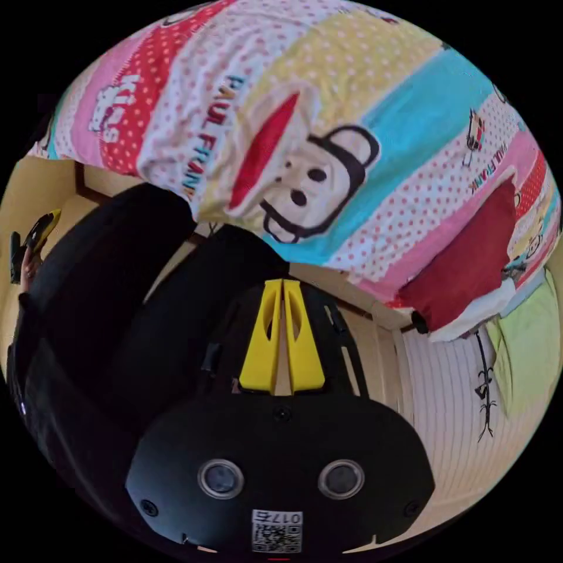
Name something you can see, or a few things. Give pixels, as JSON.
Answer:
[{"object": "red pillow", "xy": [469, 257]}]

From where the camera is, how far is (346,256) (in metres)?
0.20

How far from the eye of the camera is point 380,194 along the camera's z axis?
0.14m

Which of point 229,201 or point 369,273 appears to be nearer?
point 229,201

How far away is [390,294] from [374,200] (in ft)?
0.54

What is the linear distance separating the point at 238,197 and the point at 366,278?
202 millimetres

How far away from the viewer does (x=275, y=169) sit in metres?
0.12

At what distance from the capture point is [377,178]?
125 mm

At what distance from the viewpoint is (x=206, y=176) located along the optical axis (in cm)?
12.3

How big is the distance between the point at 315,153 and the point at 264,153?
4.5 centimetres

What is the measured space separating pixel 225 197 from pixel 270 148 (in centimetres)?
6.3

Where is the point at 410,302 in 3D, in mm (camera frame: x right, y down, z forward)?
(232, 28, 239)

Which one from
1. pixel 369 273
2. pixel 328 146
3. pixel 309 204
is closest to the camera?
pixel 328 146

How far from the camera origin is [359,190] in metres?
0.14

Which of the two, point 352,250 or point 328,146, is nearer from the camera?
point 328,146

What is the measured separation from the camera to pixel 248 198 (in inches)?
5.55

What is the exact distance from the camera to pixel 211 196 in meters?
0.14

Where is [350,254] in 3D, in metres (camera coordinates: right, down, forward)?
(0.089, -0.042, 0.198)
